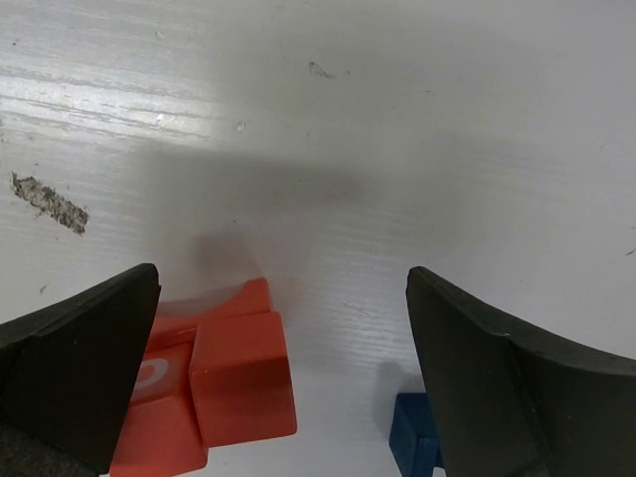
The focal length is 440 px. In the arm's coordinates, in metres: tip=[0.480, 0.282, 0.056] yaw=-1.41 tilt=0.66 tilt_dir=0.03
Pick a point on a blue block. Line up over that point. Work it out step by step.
Blue block: pixel (416, 440)
Spot straight below the gripper: (275, 248)
Error right in the image ≈ 0.058 m
Error up in the image ≈ -0.081 m
Image right, in the arm's axes = (cos(yaw), sin(yaw)) = (cos(-1.41), sin(-1.41)) = (0.160, -0.987)
Image up, in the arm's axes = (-sin(yaw), cos(yaw)) = (0.987, 0.160)
Move = error right × image right + error up × image up = 0.058 × (0.160, -0.987) + (-0.081) × (0.987, 0.160) = (-0.071, -0.070) m
Goal = tip + move = (0.480, 0.282) + (-0.071, -0.070) = (0.409, 0.212) m
Length of the move = √((-0.071)² + (-0.070)²) = 0.100 m
Lined up already (within 0.02 m)? 0.100 ≥ 0.02, so no
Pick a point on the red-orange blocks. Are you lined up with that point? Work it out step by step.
Red-orange blocks: pixel (219, 391)
Spot straight below the gripper: (275, 248)
Error right in the image ≈ -0.021 m
Error up in the image ≈ -0.027 m
Image right, in the arm's axes = (cos(yaw), sin(yaw)) = (cos(-1.41), sin(-1.41)) = (0.160, -0.987)
Image up, in the arm's axes = (-sin(yaw), cos(yaw)) = (0.987, 0.160)
Move = error right × image right + error up × image up = -0.021 × (0.160, -0.987) + (-0.027) × (0.987, 0.160) = (-0.030, 0.016) m
Goal = tip + move = (0.480, 0.282) + (-0.030, 0.016) = (0.450, 0.298) m
Length of the move = √((-0.030)² + 0.016²) = 0.034 m
Lined up (within 0.02 m)? 0.034 ≥ 0.02, so no
